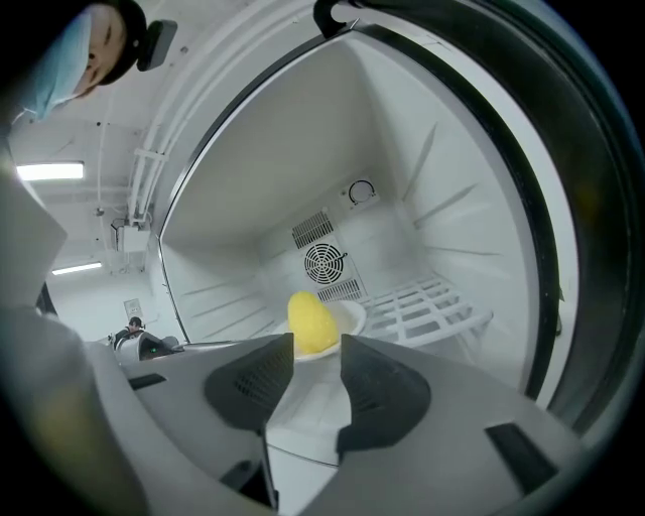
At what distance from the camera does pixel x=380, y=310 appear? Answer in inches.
~7 in
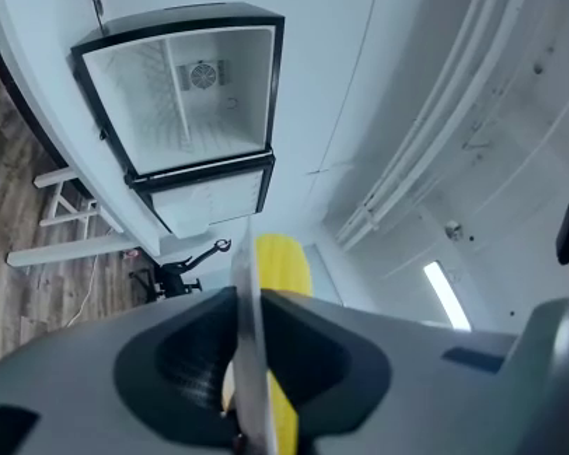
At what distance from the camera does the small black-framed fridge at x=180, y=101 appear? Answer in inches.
~18 in
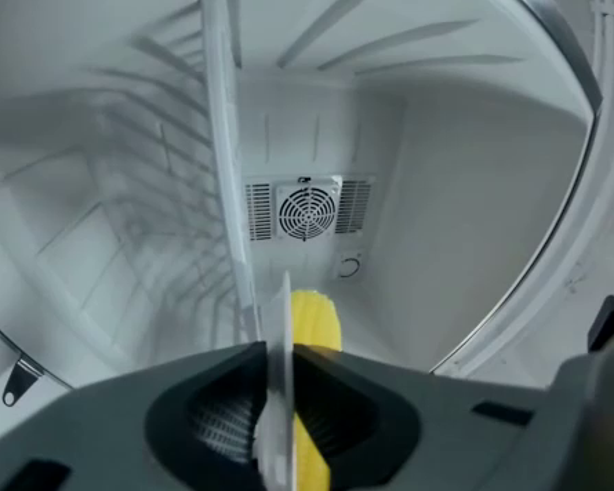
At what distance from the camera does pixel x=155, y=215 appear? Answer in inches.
~9 in
